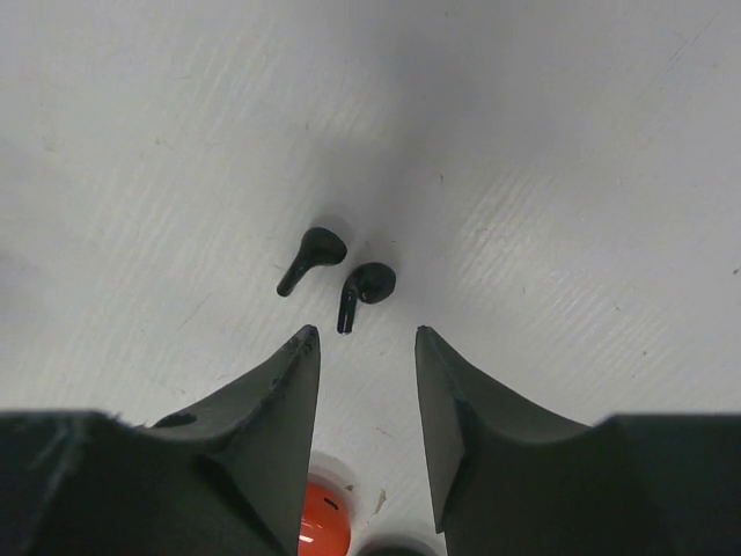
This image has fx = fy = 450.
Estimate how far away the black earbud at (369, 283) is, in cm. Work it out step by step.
True size ≈ 2.6 cm
Endpoints: (339, 312), (388, 266)
Size in the image = √((388 − 339)² + (312 − 266)²) = 67 px
Depth = focal length × true size / size in the image = 450 × 2.6 / 67 = 17.5 cm
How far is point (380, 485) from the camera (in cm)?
20.8
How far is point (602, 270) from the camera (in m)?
0.164
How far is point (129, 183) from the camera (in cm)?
16.4
